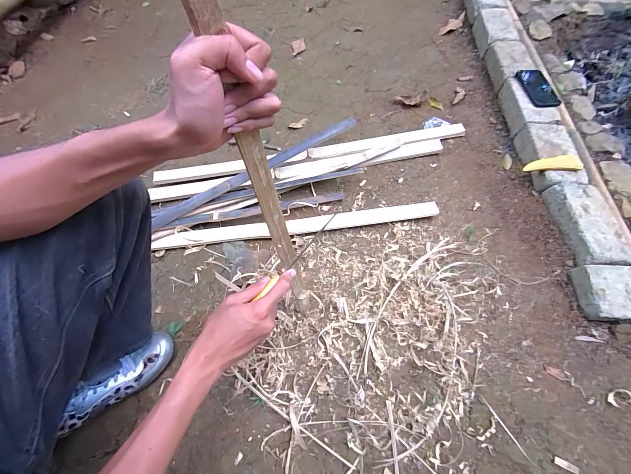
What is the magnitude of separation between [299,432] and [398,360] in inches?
8.62

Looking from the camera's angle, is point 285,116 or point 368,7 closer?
point 285,116

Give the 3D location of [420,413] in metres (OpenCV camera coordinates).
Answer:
(0.186, 0.313, 0.521)

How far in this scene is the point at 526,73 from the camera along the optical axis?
0.911 meters

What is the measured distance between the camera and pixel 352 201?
0.767 meters

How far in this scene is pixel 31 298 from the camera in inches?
12.14

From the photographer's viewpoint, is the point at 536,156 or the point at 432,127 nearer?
the point at 536,156

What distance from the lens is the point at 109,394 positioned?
19.62 inches

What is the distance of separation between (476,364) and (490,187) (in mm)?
469

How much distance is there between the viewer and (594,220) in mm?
653

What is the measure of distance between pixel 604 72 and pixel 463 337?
1302mm

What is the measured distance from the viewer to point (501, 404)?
1.744ft

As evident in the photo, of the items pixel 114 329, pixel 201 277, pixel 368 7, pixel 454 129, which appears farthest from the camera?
pixel 368 7

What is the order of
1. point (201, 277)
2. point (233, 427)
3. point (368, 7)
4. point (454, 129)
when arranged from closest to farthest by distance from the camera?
point (233, 427) → point (201, 277) → point (454, 129) → point (368, 7)

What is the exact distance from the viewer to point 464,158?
853 mm

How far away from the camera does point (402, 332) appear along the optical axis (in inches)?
23.12

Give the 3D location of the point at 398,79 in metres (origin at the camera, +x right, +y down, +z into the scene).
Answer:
(0.293, -0.555, 1.032)

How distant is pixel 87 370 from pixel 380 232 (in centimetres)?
61.5

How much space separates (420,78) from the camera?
1027 mm

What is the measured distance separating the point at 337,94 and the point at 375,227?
1.833 ft

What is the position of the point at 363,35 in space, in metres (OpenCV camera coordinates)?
(0.196, -0.814, 1.181)

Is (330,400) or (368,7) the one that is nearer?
(330,400)

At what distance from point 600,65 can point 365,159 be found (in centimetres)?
112.8
